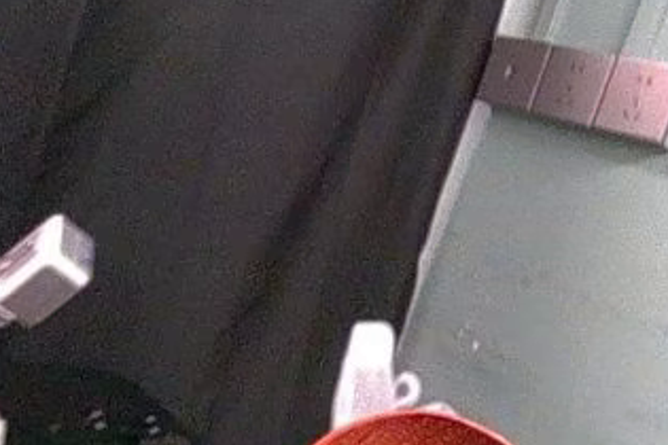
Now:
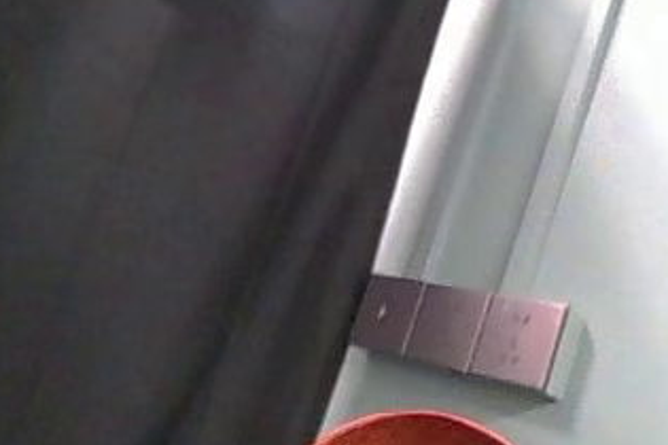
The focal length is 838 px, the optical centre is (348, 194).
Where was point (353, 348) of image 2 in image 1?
[478, 104]
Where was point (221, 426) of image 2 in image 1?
[364, 172]
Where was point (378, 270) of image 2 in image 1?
[501, 32]
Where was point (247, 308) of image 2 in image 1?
[385, 68]
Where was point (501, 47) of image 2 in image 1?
out of view
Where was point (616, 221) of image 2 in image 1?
out of view
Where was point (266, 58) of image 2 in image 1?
out of view
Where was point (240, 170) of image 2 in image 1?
out of view
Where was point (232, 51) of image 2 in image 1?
out of view
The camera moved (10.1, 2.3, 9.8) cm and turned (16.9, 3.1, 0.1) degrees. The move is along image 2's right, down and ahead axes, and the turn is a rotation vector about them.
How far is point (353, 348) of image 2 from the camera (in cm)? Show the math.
In image 1: (478, 104)
Lens distortion: small
Without the rotation = (478, 104) rotated by (-16.9, -3.1, -0.1) degrees = (433, 353)
Parallax in x = 433 - 353 = 80 px
Pixels from centre = 433 - 348 = 85 px
Depth = (focal length * move right - pixels from centre * move ahead) / parallax = (838 * 10.1 - 85 * 9.8) / 80 = (8463.8 - 833) / 80 = 7630.8 / 80 = 95.4 cm
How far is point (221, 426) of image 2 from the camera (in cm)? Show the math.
In image 1: (364, 172)
Lens distortion: small
Without the rotation = (364, 172) rotated by (-16.9, -3.1, -0.1) degrees = (318, 425)
Parallax in x = 318 - 221 = 97 px
Pixels from centre = 318 - 348 = -30 px
Depth = (focal length * move right - pixels from centre * move ahead) / parallax = (838 * 10.1 - (-30) * 9.8) / 97 = (8463.8 - (-294)) / 97 = 8757.8 / 97 = 90.3 cm
